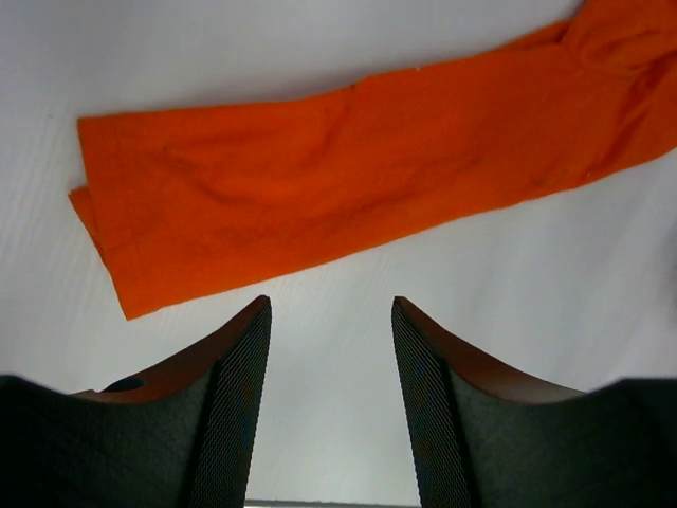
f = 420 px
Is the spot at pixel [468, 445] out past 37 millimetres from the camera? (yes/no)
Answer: Yes
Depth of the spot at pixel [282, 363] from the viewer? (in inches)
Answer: Approximately 14.7 inches
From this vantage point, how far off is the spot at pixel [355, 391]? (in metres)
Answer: Approximately 0.416 metres
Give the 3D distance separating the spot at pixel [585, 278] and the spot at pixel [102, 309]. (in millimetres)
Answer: Approximately 495 millimetres
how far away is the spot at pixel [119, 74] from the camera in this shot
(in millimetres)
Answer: Approximately 254 millimetres
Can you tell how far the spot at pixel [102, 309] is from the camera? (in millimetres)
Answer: Approximately 300 millimetres
